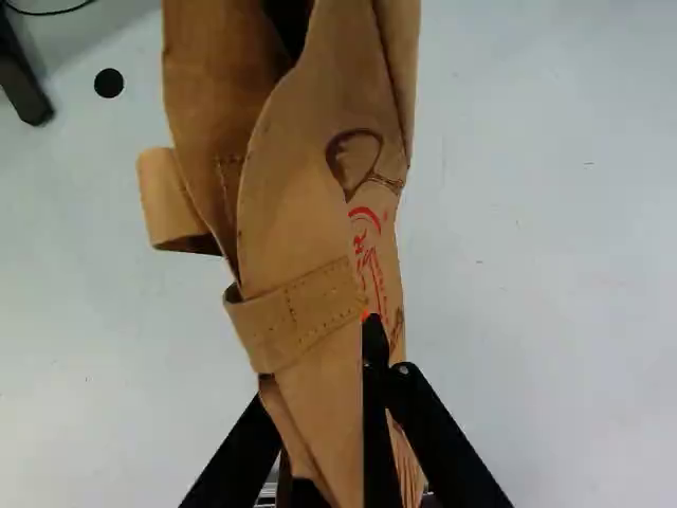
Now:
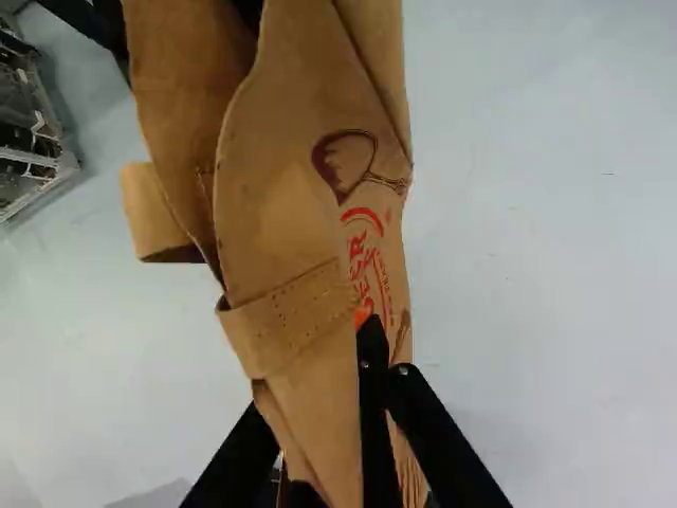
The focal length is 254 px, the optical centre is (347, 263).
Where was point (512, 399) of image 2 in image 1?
[527, 437]
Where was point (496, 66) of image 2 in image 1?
[455, 52]
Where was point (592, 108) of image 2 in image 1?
[561, 94]
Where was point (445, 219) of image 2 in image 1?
[422, 226]
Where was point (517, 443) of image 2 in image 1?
[540, 491]
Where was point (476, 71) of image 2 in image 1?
[434, 58]
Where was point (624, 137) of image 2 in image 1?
[597, 123]
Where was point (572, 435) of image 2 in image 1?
[597, 467]
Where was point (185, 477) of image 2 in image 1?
out of view
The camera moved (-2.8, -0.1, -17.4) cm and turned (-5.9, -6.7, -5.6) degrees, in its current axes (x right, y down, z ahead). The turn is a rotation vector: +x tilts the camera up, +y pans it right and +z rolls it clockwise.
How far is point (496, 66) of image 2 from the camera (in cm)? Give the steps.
In image 1: (455, 52)
Lens distortion: small
Without the rotation = (455, 52) rotated by (5.9, 6.7, 5.6) degrees = (531, 2)
Shift in y = 2 − 66 = -64 px
Pixels from centre = 2 − 263 = -261 px
Depth = (focal length × move down − pixels from centre × move ahead) / shift = (254 × (-0.1) − (-261) × (-17.4)) / (-64) = (-25.4 − 4541.4) / (-64) = -4566.8 / (-64) = 71.4 cm
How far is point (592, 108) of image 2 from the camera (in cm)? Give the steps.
In image 1: (561, 94)
Lens distortion: too large to triangulate
Depth by eye ≈ 72.0 cm
